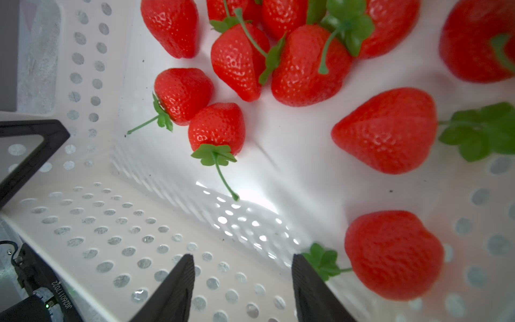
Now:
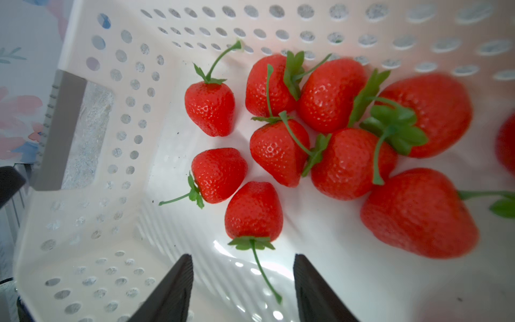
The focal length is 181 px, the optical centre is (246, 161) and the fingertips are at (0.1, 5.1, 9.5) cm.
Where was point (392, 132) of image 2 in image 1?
[345, 27]
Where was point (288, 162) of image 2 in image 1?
[247, 70]
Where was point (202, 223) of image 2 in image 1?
[172, 153]
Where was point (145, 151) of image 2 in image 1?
[110, 82]
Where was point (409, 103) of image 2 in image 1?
out of view
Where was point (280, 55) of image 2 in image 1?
out of view
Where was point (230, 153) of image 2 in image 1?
[194, 72]
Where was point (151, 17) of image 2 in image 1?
out of view
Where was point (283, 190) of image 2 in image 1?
[247, 108]
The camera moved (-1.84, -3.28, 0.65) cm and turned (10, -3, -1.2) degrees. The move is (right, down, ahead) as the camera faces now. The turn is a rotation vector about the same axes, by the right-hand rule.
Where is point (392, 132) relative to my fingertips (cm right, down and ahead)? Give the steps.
Same point in image 1: (345, 27)
Lens distortion: small, but non-square pixels can throw off triangulation
Estimated depth ≈ 9.3 cm
Right of the camera = (x - centre x) · depth / focal length = (392 - 246) · 9.3 / 181 = 7.5 cm
Down from the camera = (y - centre y) · depth / focal length = (132 - 161) · 9.3 / 181 = -1.5 cm
Offset = (right, down, depth) - fingertips = (7.5, -1.5, 9.3) - (0.1, 5.1, 9.5) = (7.4, -6.6, -0.2) cm
Is that point where the fingertips would close? no
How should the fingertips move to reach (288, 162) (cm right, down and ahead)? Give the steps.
Same point in image 1: (247, 70)
Lens distortion: small, but non-square pixels can throw off triangulation
Estimated depth ≈ 11.1 cm
Right of the camera = (x - centre x) · depth / focal length = (288 - 246) · 11.1 / 181 = 2.6 cm
Down from the camera = (y - centre y) · depth / focal length = (162 - 161) · 11.1 / 181 = 0.1 cm
Offset = (right, down, depth) - fingertips = (2.6, 0.1, 11.1) - (0.1, 5.1, 9.5) = (2.5, -5.0, 1.6) cm
Is that point where the fingertips would close? no
